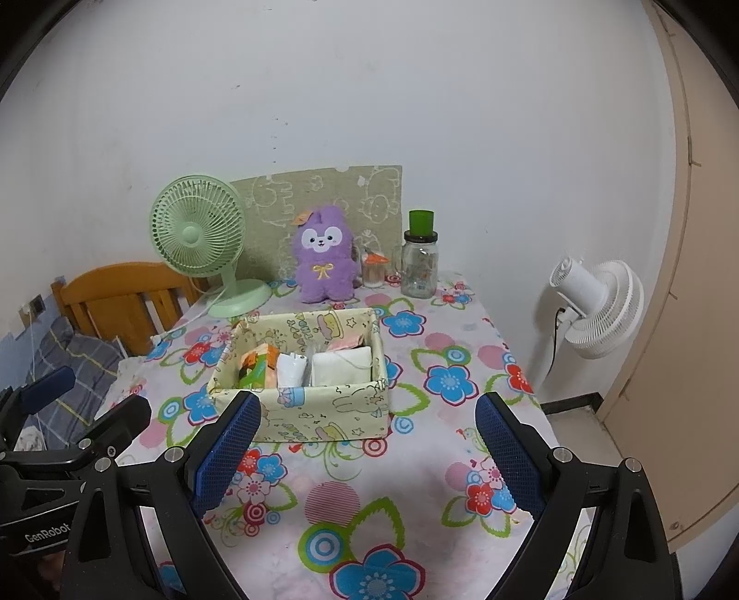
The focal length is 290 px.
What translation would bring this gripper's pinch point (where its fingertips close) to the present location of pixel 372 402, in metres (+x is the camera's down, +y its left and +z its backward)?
(0.051, -0.004, -0.151)

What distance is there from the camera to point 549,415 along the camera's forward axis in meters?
1.124

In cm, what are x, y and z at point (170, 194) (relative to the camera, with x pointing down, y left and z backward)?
(-22.9, 37.1, -40.5)

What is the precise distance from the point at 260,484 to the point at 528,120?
91.0cm

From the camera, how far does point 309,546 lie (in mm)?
205

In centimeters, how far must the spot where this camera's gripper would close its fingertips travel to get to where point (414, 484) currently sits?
20.5

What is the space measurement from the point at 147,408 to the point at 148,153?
0.834 m

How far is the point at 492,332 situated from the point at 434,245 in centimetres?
21.2

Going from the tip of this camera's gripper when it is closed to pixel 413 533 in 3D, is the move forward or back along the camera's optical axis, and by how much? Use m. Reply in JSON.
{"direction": "forward", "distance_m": 0.087}

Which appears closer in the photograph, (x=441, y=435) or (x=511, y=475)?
(x=511, y=475)

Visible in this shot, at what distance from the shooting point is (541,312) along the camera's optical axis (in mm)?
796

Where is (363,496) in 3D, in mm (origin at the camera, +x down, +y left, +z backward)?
(190, 5, -257)

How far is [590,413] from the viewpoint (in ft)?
3.493

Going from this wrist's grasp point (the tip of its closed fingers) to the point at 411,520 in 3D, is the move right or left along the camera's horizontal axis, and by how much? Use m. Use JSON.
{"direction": "right", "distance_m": 0.043}

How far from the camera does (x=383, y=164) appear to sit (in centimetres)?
59.8

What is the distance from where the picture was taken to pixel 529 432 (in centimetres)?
7.8

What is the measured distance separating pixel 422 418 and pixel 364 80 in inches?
27.24

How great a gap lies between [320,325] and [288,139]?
476 mm

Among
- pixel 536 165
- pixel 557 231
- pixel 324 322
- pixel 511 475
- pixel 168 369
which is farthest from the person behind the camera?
pixel 557 231

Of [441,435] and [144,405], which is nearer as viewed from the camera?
[144,405]

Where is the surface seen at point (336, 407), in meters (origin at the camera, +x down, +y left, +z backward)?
(0.093, 0.031, -0.279)

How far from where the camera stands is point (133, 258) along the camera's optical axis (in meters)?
0.683

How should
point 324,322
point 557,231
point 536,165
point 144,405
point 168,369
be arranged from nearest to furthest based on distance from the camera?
1. point 144,405
2. point 324,322
3. point 168,369
4. point 536,165
5. point 557,231

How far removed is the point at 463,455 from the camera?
0.953 ft

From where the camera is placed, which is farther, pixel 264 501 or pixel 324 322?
pixel 324 322

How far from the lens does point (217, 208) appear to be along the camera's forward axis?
1.446 feet

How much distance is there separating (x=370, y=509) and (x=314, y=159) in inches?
26.64
